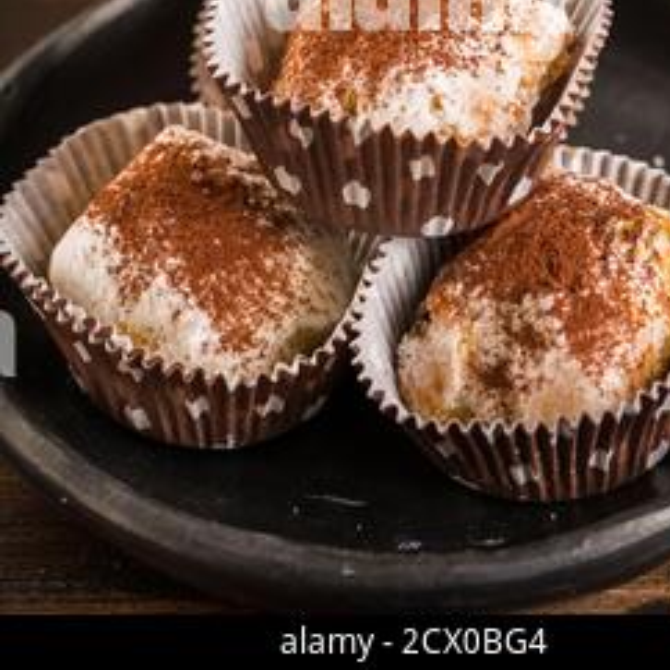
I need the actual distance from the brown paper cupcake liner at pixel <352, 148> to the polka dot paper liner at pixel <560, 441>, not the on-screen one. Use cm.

6.1

